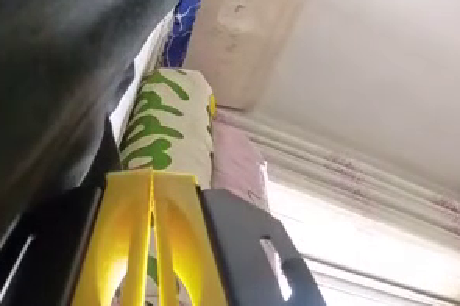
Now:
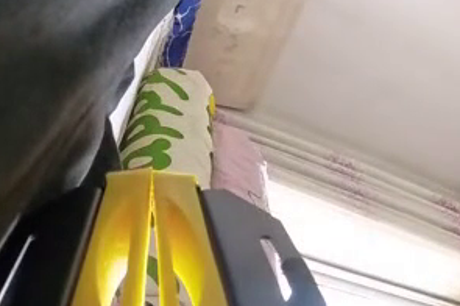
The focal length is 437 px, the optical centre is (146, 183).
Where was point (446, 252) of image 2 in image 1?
[446, 252]
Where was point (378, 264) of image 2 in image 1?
[378, 265]
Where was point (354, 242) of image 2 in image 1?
[354, 243]
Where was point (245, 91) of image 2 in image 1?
[245, 91]
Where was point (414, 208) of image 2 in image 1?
[414, 208]
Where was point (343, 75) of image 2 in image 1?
[343, 75]
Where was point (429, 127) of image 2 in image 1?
[429, 127]
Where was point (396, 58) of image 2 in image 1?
[396, 58]
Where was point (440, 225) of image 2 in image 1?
[440, 226]
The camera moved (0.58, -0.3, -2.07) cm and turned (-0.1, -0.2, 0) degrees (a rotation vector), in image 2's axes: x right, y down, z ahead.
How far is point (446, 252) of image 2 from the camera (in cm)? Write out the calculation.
In image 1: (446, 252)
Lens distortion: too large to triangulate
Estimated depth ≈ 313.1 cm
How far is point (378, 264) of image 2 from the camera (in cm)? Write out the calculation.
In image 1: (378, 265)
Lens distortion: too large to triangulate
Estimated depth ≈ 337.3 cm
